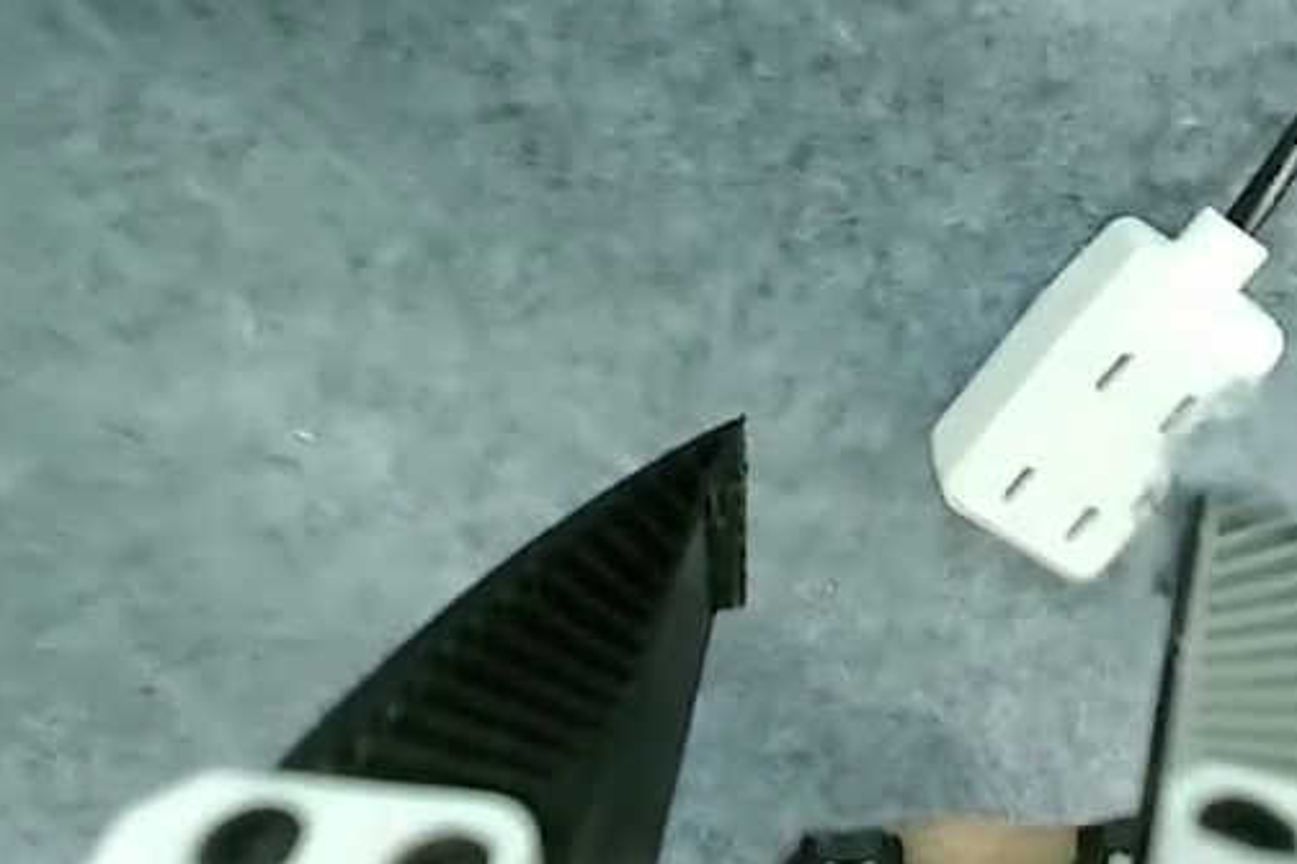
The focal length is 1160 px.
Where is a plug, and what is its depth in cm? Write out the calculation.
Pixel: (1146, 333)
Edge pixels: (991, 532), (1238, 231)
Apparent size = √((1238 - 991)² + (532 - 231)²) = 389 px
Physical size ≈ 5.6 cm
Distance = focal length · physical size / apparent size = 1160 · 5.6 / 389 = 16.7 cm
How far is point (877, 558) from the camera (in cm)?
20.1
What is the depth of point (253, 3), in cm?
16.9
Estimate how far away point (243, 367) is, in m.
0.19
